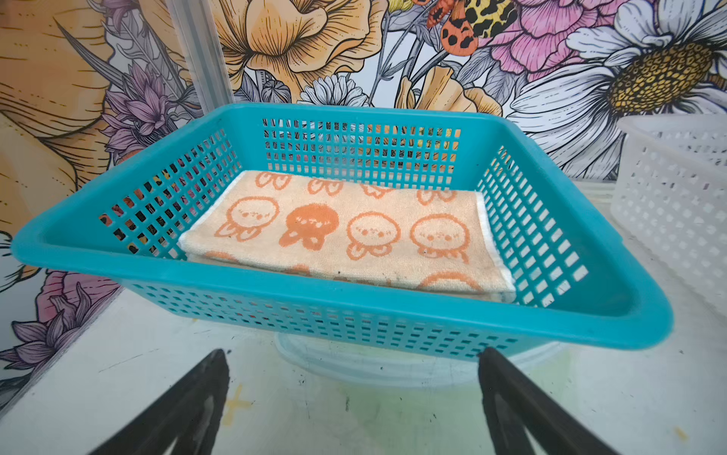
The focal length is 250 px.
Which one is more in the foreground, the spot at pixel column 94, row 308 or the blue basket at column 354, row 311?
the blue basket at column 354, row 311
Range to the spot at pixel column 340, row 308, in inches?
4.6 inches
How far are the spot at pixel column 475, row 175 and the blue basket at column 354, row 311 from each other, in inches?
10.2 inches
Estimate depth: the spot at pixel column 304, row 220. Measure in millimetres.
249 millimetres
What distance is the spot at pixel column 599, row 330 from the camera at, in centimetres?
10.5 centimetres
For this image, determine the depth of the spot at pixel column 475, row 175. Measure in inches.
12.2 inches
